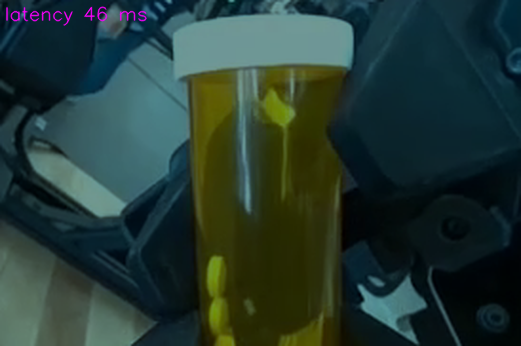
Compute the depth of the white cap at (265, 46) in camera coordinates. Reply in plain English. Looking through the camera, the white cap at (265, 46) is about 8.7 centimetres away.
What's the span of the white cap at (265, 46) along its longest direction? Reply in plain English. Tip to tip, the white cap at (265, 46) measures about 2.7 centimetres.
